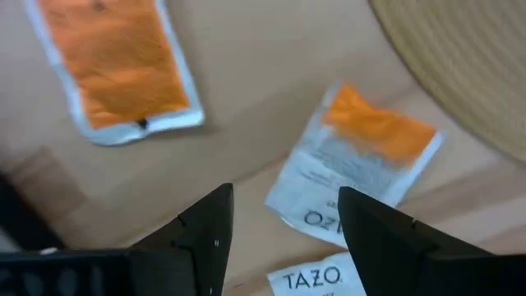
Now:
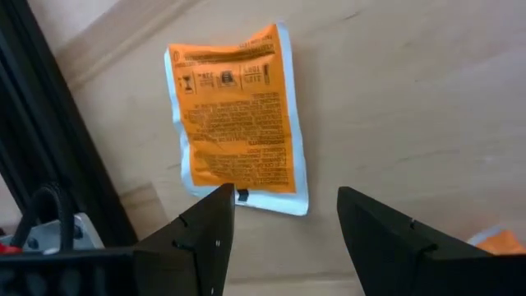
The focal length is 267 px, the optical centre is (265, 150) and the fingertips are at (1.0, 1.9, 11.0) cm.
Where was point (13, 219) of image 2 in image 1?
out of view
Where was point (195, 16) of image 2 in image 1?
out of view
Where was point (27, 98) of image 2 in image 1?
out of view
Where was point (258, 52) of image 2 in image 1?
out of view
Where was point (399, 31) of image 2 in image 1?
out of view
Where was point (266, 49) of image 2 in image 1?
out of view
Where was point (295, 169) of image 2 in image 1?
[183, 83]
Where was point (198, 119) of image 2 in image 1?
[78, 54]
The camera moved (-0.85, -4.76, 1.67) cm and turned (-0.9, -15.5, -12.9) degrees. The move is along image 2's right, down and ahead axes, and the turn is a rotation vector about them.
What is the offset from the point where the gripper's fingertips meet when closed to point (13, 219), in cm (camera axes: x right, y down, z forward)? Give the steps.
Match in image 1: out of view, so can't triangulate
Estimated depth ≈ 21.4 cm
Right of the camera ≈ -20.4 cm
Down from the camera ≈ 5.6 cm
From the fingertips = (right, down, depth) − fingertips = (-20.4, 5.6, 21.4) − (1.0, 1.9, 11.0) = (-21.4, 3.7, 10.4) cm
Between the fingers? no
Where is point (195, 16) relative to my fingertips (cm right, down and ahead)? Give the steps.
Match in image 1: out of view, so can't triangulate
Estimated depth ≈ 12.0 cm
Right of the camera = (x − centre x) × depth / focal length = (195 − 265) × 12.0 / 267 = -3.1 cm
Down from the camera = (y − centre y) × depth / focal length = (16 − 150) × 12.0 / 267 = -6.0 cm
From the fingertips = (right, down, depth) − fingertips = (-3.1, -6.0, 12.0) − (1.0, 1.9, 11.0) = (-4.1, -7.9, 1.0) cm
Between the fingers? no
